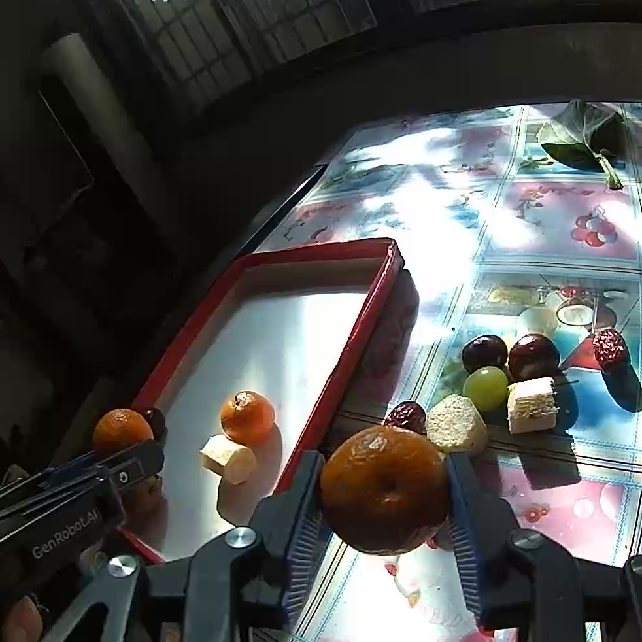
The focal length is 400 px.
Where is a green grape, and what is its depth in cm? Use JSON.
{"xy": [485, 388], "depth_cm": 20.7}
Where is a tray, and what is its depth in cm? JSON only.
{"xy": [286, 325], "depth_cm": 33.7}
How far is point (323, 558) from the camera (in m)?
0.196
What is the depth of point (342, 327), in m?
0.307
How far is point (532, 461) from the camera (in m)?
0.191
